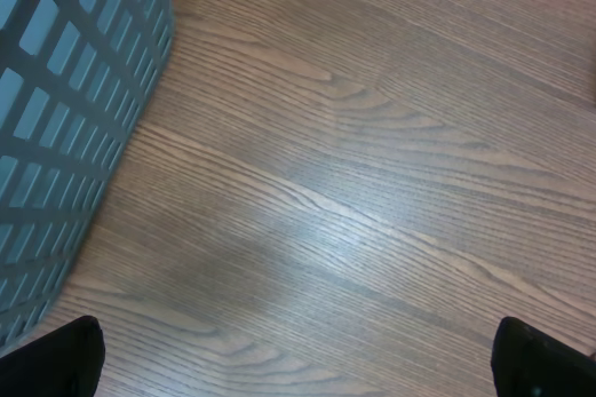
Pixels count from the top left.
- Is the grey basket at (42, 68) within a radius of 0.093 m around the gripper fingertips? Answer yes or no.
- no
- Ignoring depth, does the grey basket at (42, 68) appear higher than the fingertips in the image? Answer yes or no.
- yes
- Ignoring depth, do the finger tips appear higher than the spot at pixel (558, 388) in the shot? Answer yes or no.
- yes
